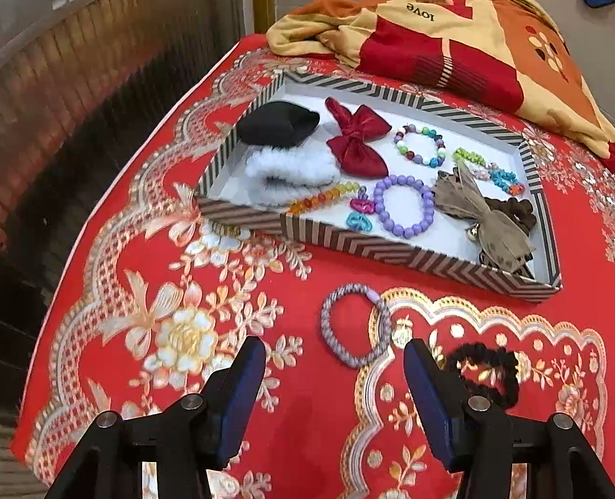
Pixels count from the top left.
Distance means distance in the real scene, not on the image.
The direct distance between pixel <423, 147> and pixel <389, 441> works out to 12.0 in.
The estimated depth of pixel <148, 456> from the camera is 2.4 in.
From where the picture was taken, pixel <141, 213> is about 10.8 in away.
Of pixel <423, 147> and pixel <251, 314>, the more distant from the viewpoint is pixel <423, 147>.
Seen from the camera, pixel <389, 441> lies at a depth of 6.9 in.
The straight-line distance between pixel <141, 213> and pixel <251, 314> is 6.3 in.
